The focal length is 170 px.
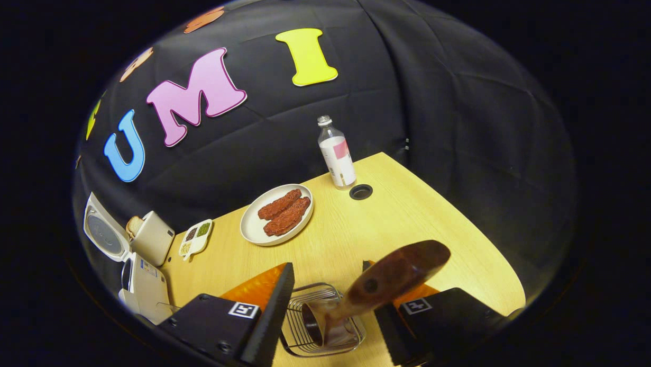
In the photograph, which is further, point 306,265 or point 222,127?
point 222,127

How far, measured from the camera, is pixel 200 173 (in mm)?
482

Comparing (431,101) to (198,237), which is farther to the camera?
(431,101)

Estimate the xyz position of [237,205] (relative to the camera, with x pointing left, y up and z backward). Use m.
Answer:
(0.346, -0.096, -0.594)

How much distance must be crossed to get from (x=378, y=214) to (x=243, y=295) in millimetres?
294

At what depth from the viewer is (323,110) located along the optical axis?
1.797 feet

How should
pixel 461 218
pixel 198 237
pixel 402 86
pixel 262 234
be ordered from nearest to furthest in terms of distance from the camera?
pixel 461 218 → pixel 262 234 → pixel 198 237 → pixel 402 86

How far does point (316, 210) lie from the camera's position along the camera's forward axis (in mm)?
391

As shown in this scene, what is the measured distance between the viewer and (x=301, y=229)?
0.335m

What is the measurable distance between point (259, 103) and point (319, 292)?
0.585 meters

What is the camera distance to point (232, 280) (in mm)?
260

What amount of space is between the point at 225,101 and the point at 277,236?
1.605 ft

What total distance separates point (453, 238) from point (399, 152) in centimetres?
63.9

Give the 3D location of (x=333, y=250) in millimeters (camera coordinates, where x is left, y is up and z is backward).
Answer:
(-14, -135, -279)

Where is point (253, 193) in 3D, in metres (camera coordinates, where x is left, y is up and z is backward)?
(0.272, -0.039, -0.595)

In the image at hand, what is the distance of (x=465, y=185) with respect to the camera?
0.515 meters

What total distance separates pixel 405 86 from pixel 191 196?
3.319 feet

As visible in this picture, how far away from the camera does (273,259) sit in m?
0.292

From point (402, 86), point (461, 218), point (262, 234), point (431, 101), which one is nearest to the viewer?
point (461, 218)

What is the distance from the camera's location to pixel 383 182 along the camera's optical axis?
40.3 cm

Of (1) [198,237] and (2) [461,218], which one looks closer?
(2) [461,218]

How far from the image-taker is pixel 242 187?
568 mm

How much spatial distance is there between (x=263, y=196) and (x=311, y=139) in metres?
0.282
